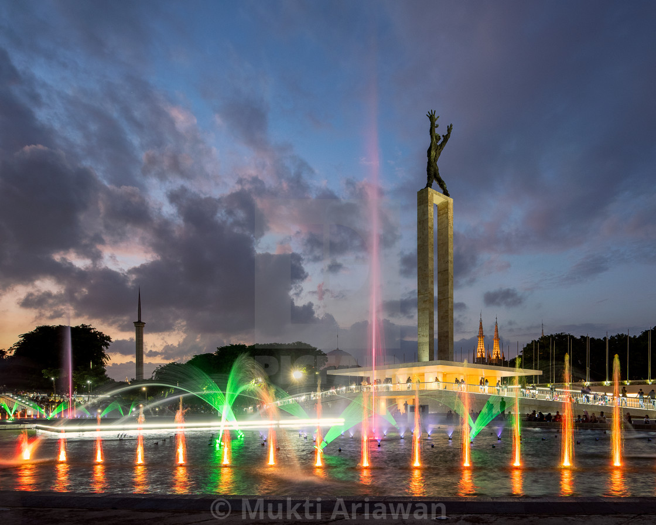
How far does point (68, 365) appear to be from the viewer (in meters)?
72.4

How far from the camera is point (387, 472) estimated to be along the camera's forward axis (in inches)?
468

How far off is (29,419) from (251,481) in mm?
25144

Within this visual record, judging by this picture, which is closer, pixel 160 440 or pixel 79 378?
pixel 160 440

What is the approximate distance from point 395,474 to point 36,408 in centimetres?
4362

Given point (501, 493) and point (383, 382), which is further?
point (383, 382)

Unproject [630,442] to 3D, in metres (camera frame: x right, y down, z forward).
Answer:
(10.70, 6.35, 18.62)

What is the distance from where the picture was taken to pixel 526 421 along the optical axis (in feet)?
84.8

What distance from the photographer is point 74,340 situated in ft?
252

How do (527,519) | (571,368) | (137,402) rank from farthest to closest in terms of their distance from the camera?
1. (571,368)
2. (137,402)
3. (527,519)

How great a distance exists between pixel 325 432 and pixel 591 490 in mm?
16270

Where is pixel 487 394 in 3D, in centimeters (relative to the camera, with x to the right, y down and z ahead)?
(965, 798, 3195)

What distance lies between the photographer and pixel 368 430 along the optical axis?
84.4 feet

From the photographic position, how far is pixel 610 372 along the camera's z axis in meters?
71.0

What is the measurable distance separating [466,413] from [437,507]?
79.9 ft

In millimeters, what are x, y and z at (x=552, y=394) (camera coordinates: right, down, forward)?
(13046, 7657, 30656)

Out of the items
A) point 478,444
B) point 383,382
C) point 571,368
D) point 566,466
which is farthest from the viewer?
point 571,368

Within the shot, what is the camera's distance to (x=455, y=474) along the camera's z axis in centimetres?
1156

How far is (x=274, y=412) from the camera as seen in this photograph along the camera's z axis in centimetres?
4325

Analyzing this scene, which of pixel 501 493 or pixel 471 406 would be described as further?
pixel 471 406

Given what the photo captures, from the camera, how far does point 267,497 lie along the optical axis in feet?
27.4

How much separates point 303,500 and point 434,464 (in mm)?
6197

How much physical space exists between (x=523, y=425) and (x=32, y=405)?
42.5m
